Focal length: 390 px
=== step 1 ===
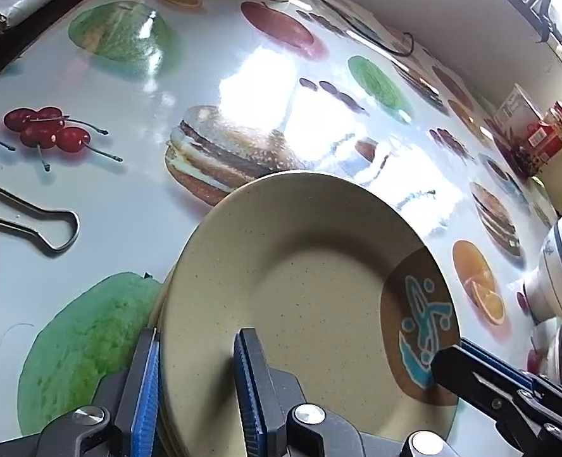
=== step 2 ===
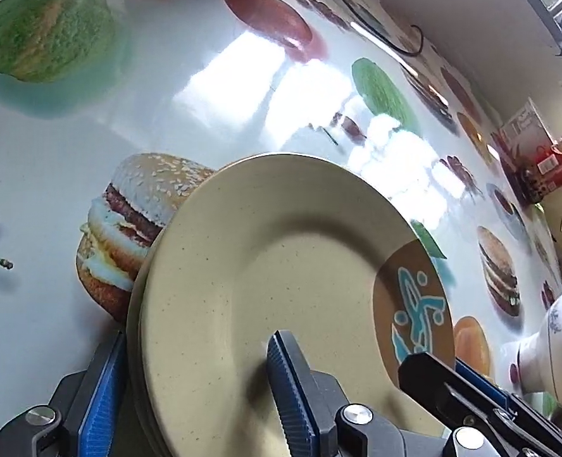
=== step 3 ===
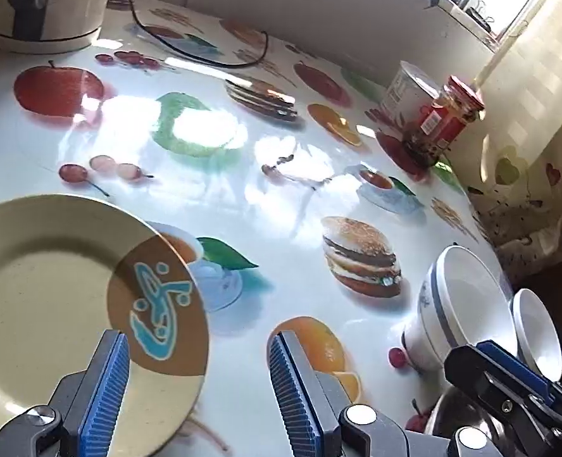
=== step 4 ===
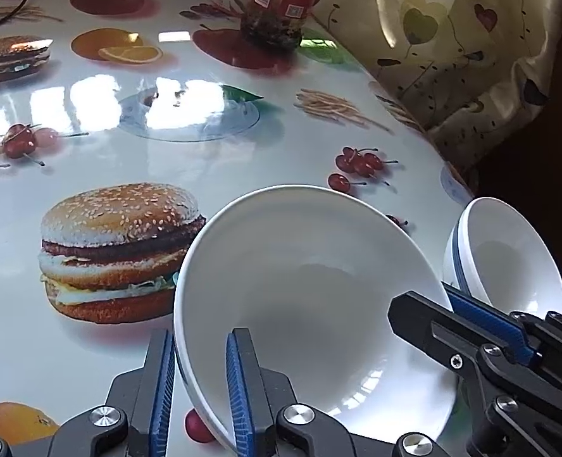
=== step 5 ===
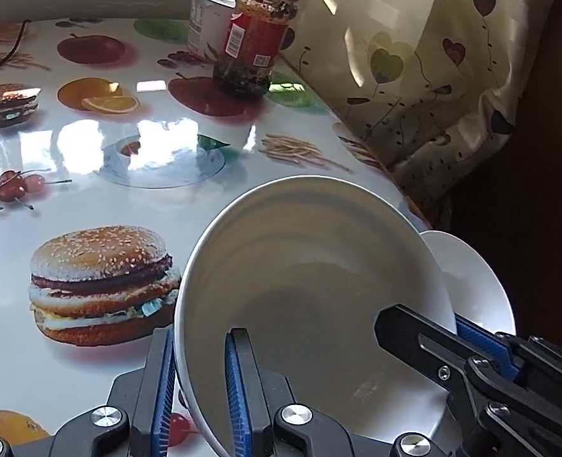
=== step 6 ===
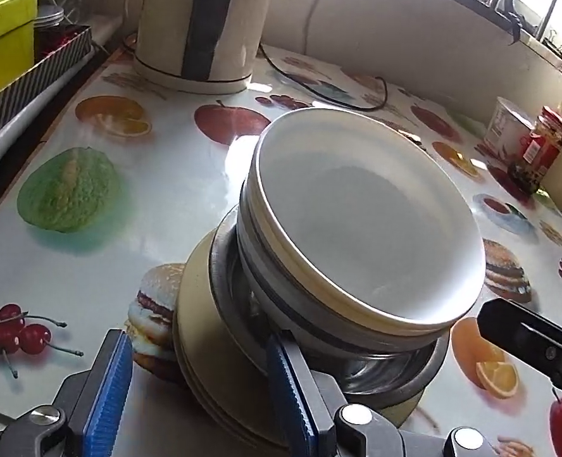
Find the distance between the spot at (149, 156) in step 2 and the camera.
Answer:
The depth is 15.8cm.
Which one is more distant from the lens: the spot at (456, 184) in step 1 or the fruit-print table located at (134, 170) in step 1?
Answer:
The spot at (456, 184) in step 1 is further.
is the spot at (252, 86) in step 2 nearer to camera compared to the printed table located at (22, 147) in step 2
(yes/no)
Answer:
No
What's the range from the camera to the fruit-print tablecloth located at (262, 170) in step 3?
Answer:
Roughly 34.8cm.
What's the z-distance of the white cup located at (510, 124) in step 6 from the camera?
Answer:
56.5cm, roughly.
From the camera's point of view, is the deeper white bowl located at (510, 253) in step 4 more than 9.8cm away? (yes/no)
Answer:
Yes
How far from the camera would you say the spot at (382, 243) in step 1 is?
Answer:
Approximately 18.2cm.
